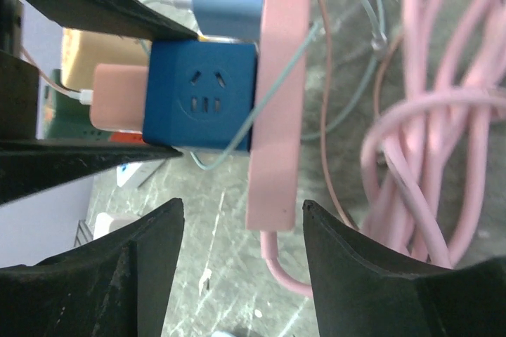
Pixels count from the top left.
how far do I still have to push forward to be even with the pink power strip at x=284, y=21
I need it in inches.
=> 3.5
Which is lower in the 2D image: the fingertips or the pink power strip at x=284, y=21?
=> the fingertips
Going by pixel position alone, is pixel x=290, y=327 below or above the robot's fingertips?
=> below
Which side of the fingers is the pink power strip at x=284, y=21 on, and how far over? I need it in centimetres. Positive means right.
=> 2.2
